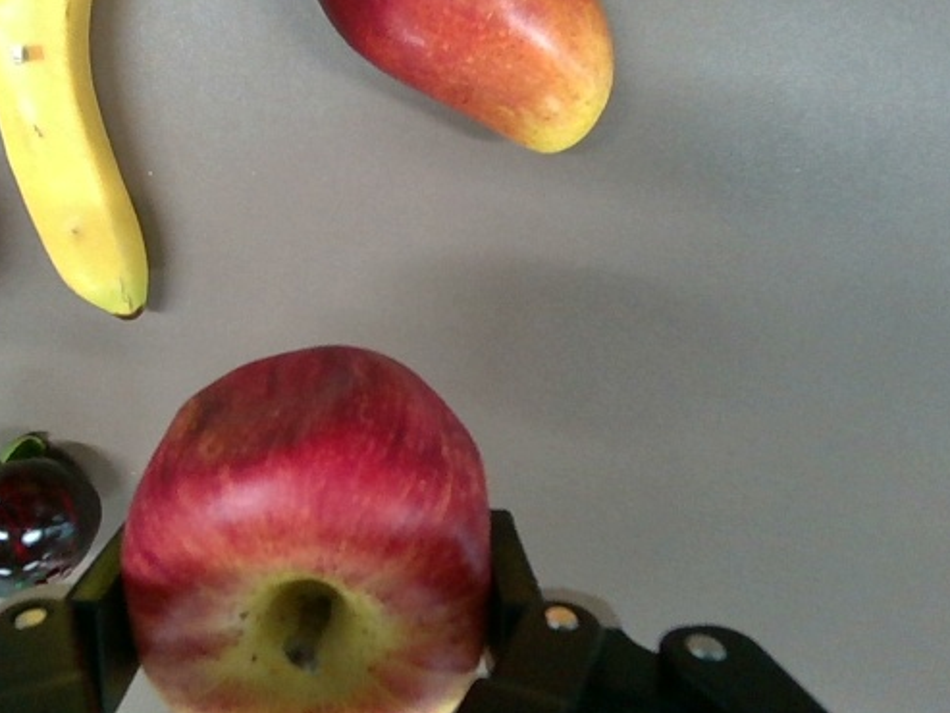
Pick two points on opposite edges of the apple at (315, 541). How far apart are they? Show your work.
Actual size ≈ 6.2 cm
Edges: (124, 541), (488, 541)
Apparent size = 488 - 124 = 364 px
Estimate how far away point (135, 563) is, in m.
0.124
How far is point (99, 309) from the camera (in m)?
0.326
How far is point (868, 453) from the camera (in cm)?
32.7
